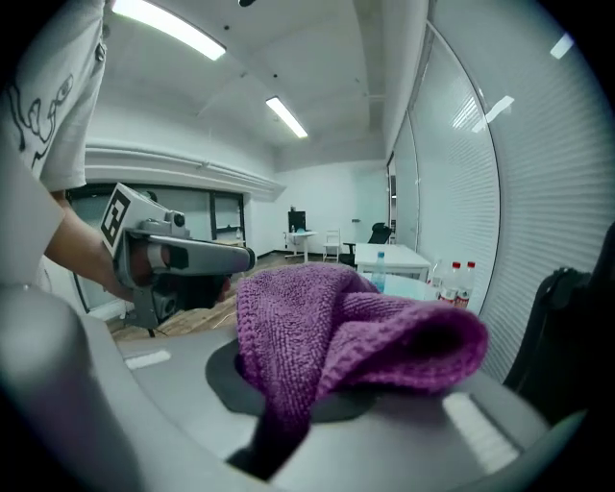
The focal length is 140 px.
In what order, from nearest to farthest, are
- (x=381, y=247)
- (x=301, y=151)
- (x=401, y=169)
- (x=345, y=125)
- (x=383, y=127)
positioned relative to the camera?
(x=381, y=247), (x=401, y=169), (x=383, y=127), (x=345, y=125), (x=301, y=151)

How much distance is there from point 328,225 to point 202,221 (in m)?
3.015

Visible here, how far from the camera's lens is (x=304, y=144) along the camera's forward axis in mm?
3650

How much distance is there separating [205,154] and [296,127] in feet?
5.842

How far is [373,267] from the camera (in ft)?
3.423

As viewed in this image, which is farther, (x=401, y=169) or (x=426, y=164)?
(x=401, y=169)

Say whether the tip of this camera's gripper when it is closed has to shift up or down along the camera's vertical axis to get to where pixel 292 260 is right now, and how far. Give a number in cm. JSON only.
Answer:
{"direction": "down", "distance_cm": 48.6}

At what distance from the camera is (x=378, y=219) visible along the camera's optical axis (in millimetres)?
3273

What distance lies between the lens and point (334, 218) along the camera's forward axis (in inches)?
145.75

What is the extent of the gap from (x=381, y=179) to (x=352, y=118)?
1.575m

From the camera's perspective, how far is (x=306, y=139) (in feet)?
11.685

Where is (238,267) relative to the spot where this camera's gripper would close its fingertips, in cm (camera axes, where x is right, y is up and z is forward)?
(-5.8, 2.6, 2.9)

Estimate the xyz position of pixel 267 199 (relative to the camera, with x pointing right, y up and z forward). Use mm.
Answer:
(-1094, 1225, 4171)

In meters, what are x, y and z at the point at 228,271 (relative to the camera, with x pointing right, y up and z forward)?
(-0.075, -0.030, 0.132)

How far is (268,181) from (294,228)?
135.1 centimetres

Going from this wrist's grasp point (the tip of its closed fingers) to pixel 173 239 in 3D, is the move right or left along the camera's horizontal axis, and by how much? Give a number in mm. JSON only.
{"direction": "left", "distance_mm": 111}

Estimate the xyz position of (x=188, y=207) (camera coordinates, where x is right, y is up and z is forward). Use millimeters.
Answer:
(-2316, 670, 2430)

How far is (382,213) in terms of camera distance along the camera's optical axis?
3205mm

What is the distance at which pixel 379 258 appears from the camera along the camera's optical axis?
603mm

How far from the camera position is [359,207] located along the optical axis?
340.2cm

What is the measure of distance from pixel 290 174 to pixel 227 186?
1.849m

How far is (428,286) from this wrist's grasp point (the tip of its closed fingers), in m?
0.677

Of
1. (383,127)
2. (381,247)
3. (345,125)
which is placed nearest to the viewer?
(381,247)

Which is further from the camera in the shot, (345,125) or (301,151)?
(301,151)

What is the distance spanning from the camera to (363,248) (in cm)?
153.2

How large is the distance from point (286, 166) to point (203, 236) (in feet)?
9.624
